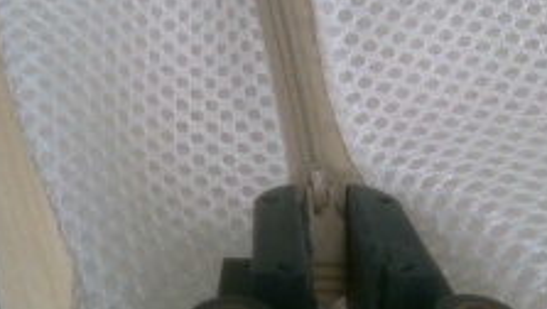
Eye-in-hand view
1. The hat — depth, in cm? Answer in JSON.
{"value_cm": null}
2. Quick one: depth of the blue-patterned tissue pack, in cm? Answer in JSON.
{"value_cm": null}
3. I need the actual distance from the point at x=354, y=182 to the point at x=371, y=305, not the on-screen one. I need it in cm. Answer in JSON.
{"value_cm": 3.0}
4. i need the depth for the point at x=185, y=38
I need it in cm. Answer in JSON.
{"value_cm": 10.9}
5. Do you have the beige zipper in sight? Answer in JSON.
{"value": true}
